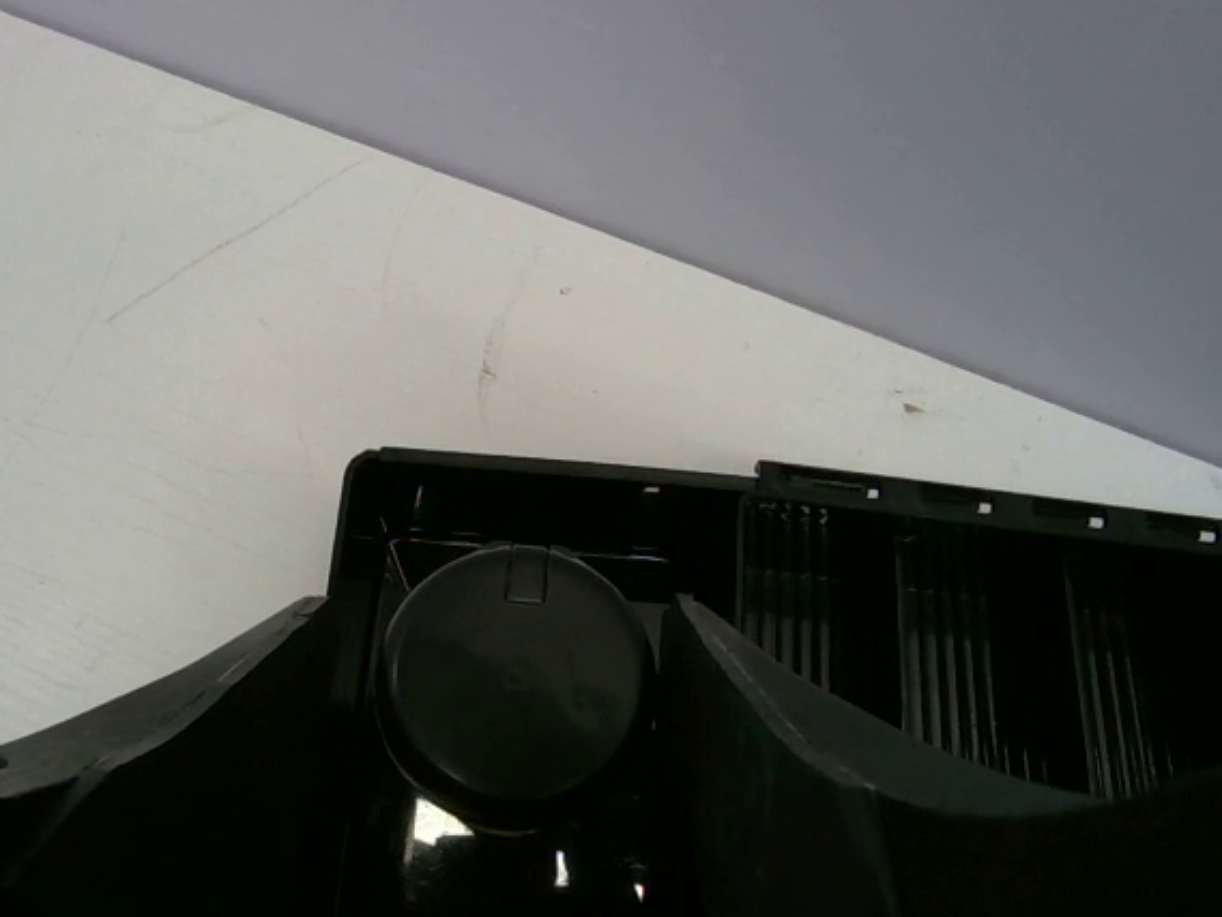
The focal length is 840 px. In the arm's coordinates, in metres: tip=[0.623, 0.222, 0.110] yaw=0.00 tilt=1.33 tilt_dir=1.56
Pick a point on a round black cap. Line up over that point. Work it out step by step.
Round black cap: at (512, 686)
Spot straight below the gripper: (499, 621)
Offset right in the picture ≈ 0.002 m
Offset up in the picture ≈ -0.018 m
Picture right, in the arm's axes = (cos(yaw), sin(yaw)) = (cos(0.00), sin(0.00)) = (1.000, 0.000)
Picture up, in the arm's axes = (-sin(yaw), cos(yaw)) = (0.000, 1.000)
Move = offset right × picture right + offset up × picture up = 0.002 × (1.000, 0.000) + (-0.018) × (0.000, 1.000) = (0.002, -0.018) m
New position = tip + move = (0.623, 0.222) + (0.002, -0.018) = (0.625, 0.204) m
Length of the move = √(0.002² + (-0.018)²) = 0.018 m
Already lined up (within 0.02 m)? 0.018 < 0.02, so yes
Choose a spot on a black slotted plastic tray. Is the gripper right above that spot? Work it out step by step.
Black slotted plastic tray: at (965, 645)
Spot straight below the gripper: (499, 621)
Offset right in the picture ≈ 0.121 m
Offset up in the picture ≈ 0.018 m (as if seen from straight overhead; perspective puts the point's pixel below the landing spot)
Picture right, in the arm's axes = (cos(yaw), sin(yaw)) = (cos(0.00), sin(0.00)) = (1.000, 0.000)
Picture up, in the arm's axes = (-sin(yaw), cos(yaw)) = (0.000, 1.000)
Move = offset right × picture right + offset up × picture up = 0.121 × (1.000, 0.000) + 0.018 × (0.000, 1.000) = (0.121, 0.018) m
New position = tip + move = (0.623, 0.222) + (0.121, 0.018) = (0.744, 0.240) m
Length of the move = √(0.121² + 0.018²) = 0.122 m
Lined up (within 0.02 m)? 0.122 ≥ 0.02, so no
